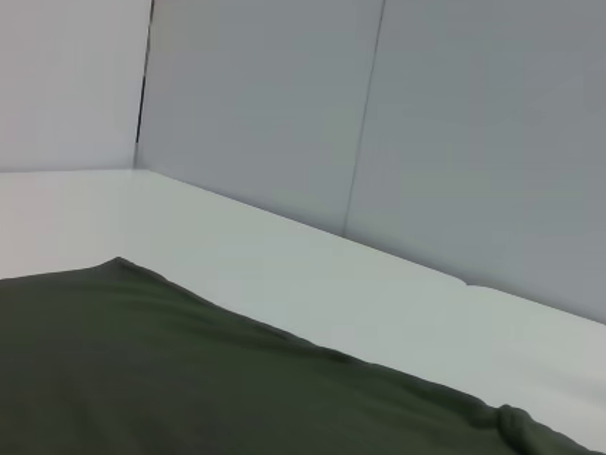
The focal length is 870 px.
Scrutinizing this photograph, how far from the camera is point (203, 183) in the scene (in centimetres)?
129.1

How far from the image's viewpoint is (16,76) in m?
1.148

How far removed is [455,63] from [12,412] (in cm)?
69.3

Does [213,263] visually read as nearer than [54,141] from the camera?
Yes

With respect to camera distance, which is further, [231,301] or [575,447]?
[231,301]

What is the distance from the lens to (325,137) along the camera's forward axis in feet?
3.811

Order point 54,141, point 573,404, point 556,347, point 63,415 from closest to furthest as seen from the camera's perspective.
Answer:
point 63,415 → point 573,404 → point 556,347 → point 54,141

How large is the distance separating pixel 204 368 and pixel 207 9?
2.369ft

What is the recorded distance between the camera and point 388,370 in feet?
2.289

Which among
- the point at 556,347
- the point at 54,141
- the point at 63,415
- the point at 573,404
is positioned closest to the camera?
the point at 63,415

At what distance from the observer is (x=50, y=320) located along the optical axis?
2.284 feet

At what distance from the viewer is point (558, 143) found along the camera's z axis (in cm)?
98.4

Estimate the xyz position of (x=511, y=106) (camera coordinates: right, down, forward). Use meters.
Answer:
(0.241, -0.141, 1.009)

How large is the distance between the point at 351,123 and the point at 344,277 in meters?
0.253

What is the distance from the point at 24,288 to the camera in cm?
75.4

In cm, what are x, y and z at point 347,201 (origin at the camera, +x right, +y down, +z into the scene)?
(5.9, -3.4, 115.7)

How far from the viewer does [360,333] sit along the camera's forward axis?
2.622 ft

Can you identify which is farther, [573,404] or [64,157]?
[64,157]

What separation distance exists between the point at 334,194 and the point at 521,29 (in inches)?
12.80

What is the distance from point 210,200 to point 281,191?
0.103 metres

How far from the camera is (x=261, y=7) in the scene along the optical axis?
1.189 metres

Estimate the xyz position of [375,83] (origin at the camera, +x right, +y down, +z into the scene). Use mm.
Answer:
(93, -184, 1107)

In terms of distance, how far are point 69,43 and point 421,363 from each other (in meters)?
0.718
